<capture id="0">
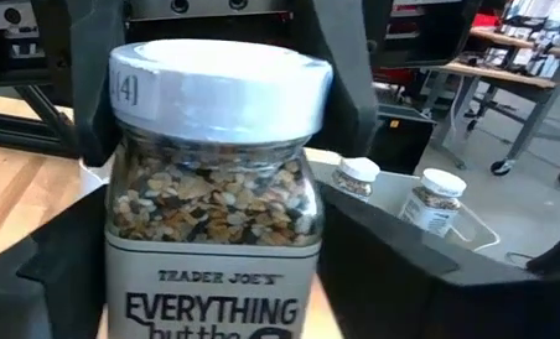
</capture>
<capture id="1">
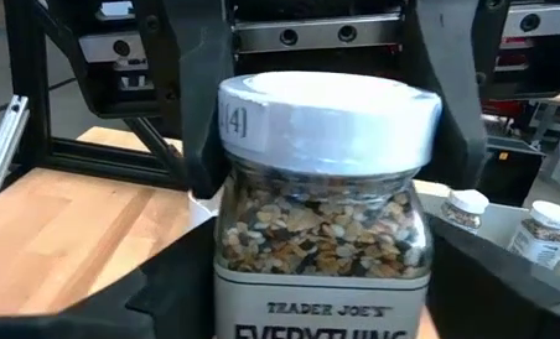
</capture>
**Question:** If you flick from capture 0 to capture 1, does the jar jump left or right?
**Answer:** Right.

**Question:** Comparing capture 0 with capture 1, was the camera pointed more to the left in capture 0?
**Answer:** No.

